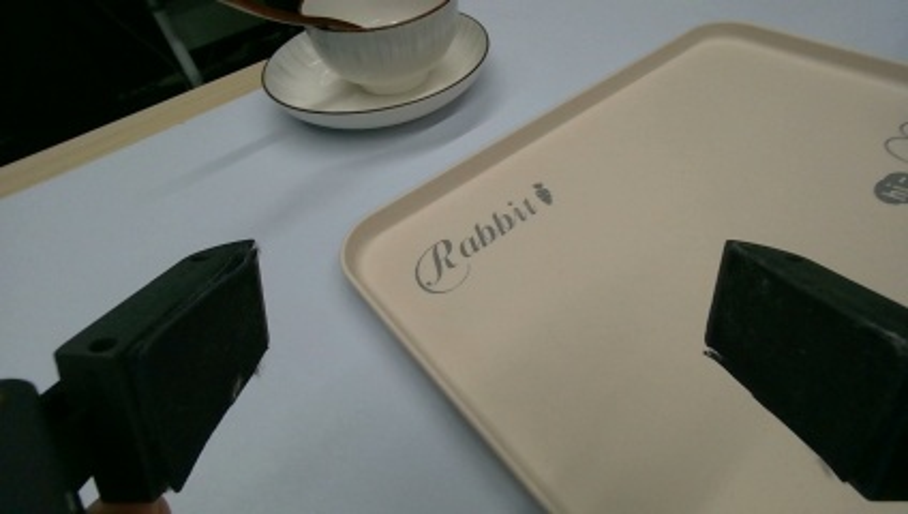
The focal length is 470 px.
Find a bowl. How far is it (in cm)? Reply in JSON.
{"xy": [382, 58], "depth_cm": 31.0}
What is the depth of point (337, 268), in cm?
26.1
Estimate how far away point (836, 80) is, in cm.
32.9
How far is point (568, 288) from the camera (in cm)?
23.3
